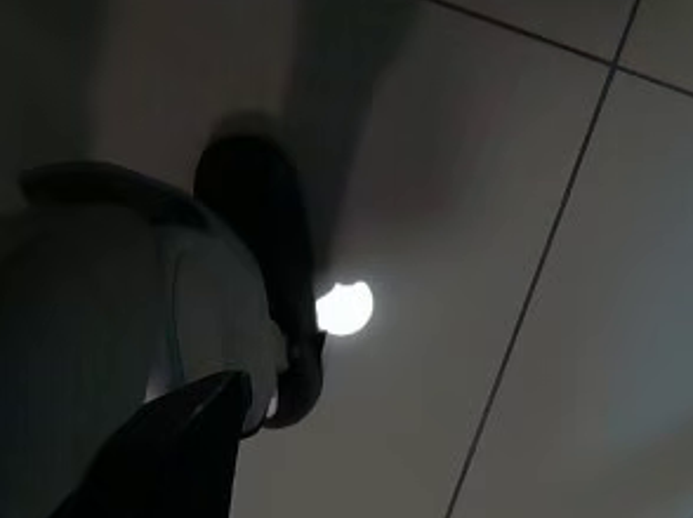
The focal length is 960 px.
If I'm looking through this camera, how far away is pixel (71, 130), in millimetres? ~592 millimetres
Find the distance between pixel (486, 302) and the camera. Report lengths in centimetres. ~60.4 centimetres
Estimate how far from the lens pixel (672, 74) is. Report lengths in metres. ~0.566 metres
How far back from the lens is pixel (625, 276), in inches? ~23.4 inches
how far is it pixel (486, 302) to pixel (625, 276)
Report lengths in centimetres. ~9.0 centimetres
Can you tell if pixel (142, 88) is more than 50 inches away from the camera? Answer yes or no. no
